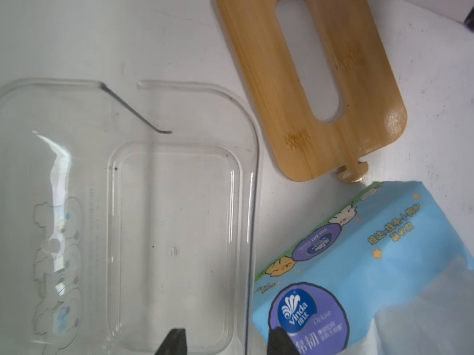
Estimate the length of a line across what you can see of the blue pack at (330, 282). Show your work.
Real span ≈ 12.3 cm
Opposite edges: (256, 326), (444, 215)
Span in the image = √((444 - 256)² + (326 - 215)²) = 218 px
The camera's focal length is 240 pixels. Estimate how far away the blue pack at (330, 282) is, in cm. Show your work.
Depth = focal length × real span / span in the image = 240 × 12.3 / 218 = 13.5 cm
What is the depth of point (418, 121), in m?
0.20
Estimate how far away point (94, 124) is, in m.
0.20
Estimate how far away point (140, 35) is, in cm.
20.0
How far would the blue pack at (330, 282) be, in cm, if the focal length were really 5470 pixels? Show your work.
Depth = focal length × real span / span in the image = 5470 × 12.3 / 218 = 308.6 cm
